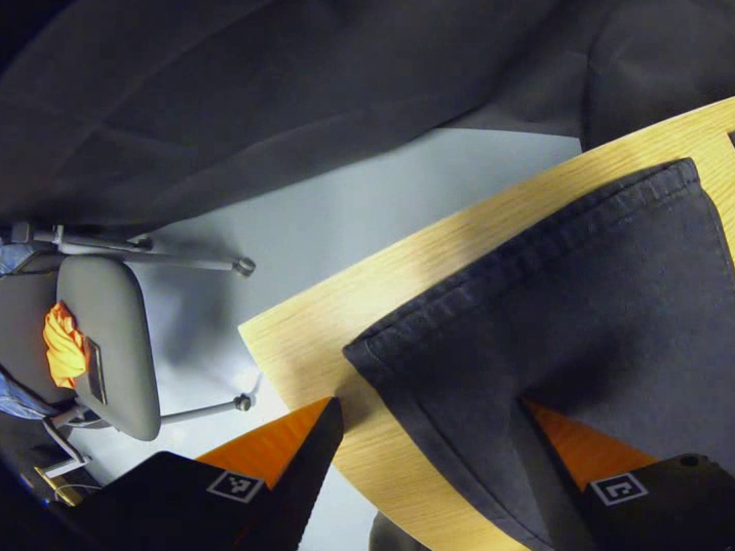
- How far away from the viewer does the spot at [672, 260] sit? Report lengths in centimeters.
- approximately 11.1 cm
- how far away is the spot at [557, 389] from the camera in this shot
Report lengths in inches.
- approximately 5.0 in
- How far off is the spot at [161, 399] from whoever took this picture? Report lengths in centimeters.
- approximately 117.7 cm
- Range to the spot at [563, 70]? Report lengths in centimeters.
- approximately 49.0 cm
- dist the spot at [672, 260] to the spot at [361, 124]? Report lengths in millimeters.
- approximately 688 mm
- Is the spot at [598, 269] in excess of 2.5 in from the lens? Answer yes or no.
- yes
